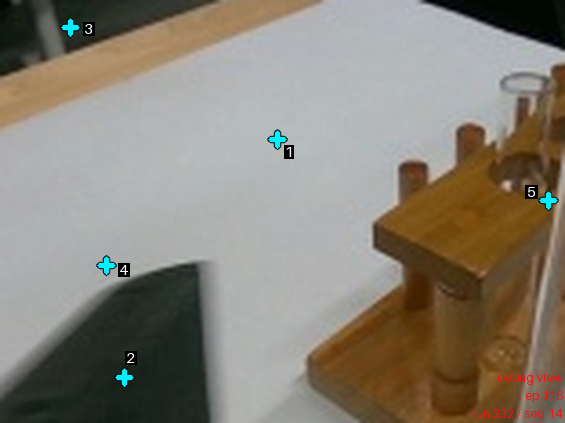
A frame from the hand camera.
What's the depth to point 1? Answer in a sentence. It's roughly 41.2 centimetres from the lens.
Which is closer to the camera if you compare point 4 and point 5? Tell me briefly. point 5
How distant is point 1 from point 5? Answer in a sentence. That's roughly 22.2 centimetres.
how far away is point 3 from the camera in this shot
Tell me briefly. Approximately 219.6 centimetres.
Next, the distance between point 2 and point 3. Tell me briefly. roughly 223.3 centimetres
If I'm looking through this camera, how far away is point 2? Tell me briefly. Maybe 7.7 centimetres.
